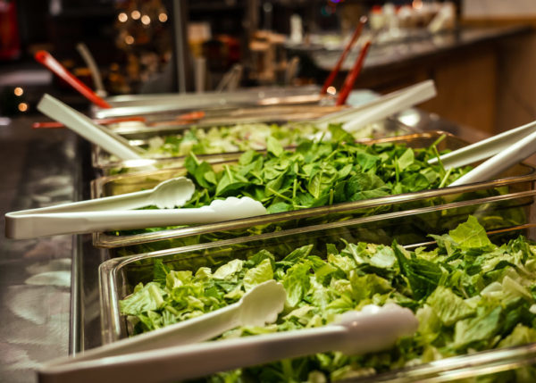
**Camera-to-spot at (481,303) range? Roughly is fine.**
0.64 m

**What is the distance between the camera and the red utensil handle at (343,55)? Roughly is fine.**
1.19 m

**how much further back is the red tong at (355,68) compared to the spot at (92,218)
Roughly is fine.**
0.43 m

